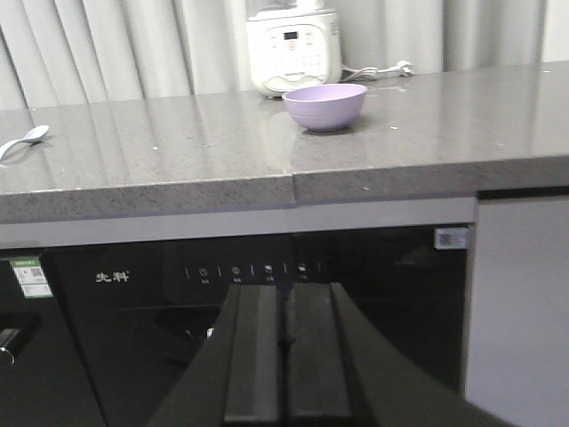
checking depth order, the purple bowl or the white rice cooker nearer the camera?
the purple bowl
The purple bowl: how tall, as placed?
about 59 millimetres
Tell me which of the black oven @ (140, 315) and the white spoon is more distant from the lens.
the white spoon
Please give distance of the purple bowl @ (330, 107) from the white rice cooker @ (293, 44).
about 323 millimetres
